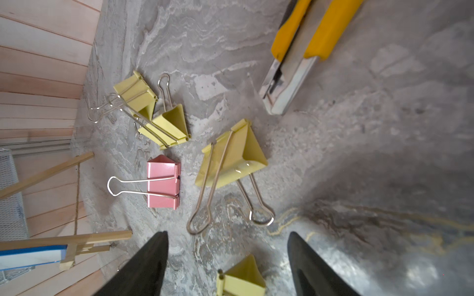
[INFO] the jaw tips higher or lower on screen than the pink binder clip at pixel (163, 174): lower
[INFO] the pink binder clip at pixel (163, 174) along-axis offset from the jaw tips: 7.9 centimetres
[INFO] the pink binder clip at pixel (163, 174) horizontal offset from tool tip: left by 6.8 centimetres
